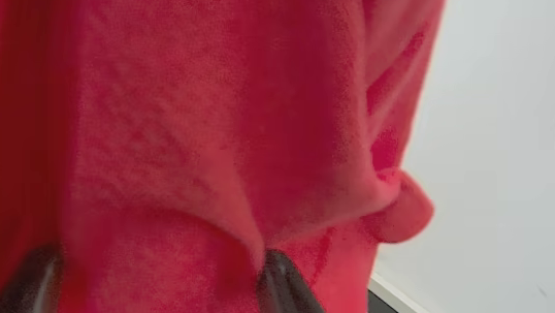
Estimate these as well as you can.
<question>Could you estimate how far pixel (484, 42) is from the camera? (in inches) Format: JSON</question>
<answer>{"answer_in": 27}</answer>
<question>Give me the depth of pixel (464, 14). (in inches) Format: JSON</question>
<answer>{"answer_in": 27}</answer>
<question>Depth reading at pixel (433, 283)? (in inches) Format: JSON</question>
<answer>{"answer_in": 29}</answer>
